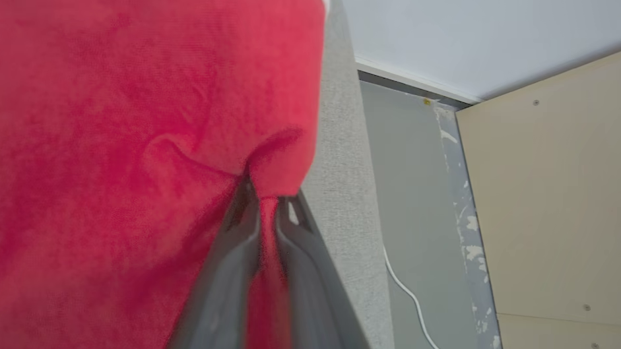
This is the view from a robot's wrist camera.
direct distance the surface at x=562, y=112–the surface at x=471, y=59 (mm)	228
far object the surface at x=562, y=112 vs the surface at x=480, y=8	surface at x=562, y=112
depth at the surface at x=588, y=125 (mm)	692
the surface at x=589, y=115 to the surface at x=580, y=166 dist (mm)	106
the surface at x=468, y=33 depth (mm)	638
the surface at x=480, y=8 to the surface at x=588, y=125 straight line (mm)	350
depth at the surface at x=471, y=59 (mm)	721
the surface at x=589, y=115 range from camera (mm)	692
